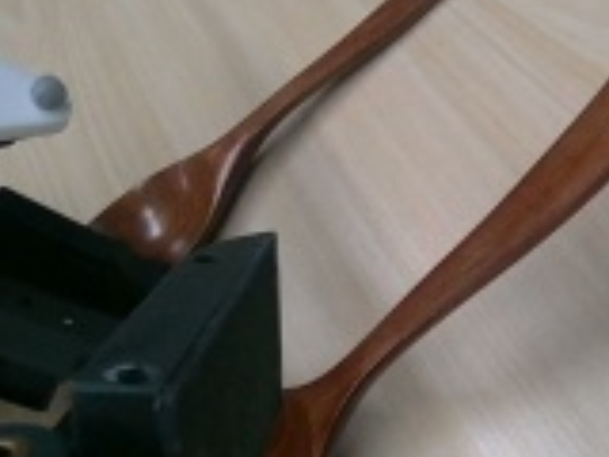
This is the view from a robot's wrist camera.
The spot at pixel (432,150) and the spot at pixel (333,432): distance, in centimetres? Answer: 8.2 centimetres.
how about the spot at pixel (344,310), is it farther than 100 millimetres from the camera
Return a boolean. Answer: True
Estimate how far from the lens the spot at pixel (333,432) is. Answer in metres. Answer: 0.200 metres.
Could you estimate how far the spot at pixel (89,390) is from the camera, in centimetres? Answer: 7.0 centimetres.
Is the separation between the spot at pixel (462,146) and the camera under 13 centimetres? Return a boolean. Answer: False
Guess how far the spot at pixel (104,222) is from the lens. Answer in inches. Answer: 10.9 inches.
